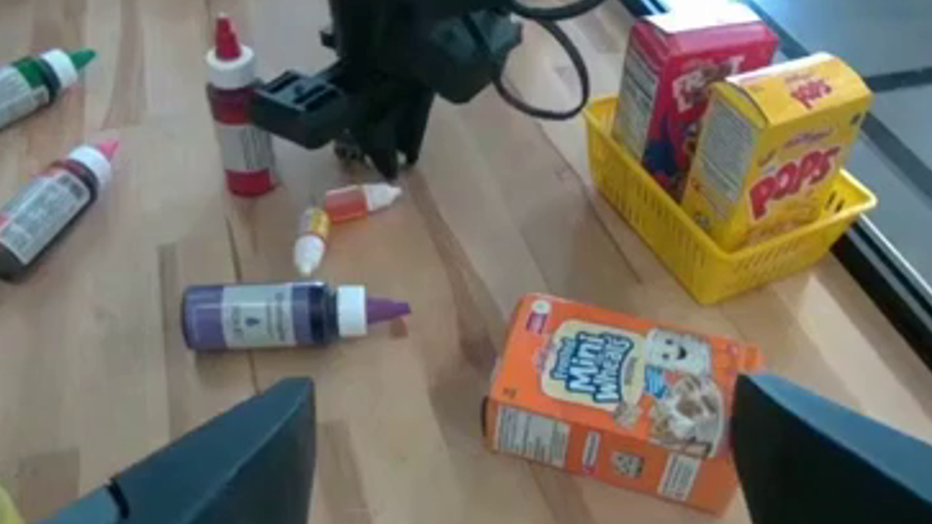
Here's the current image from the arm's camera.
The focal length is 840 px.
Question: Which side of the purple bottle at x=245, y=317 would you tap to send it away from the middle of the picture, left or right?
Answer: Right.

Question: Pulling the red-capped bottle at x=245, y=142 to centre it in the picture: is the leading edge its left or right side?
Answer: Right.

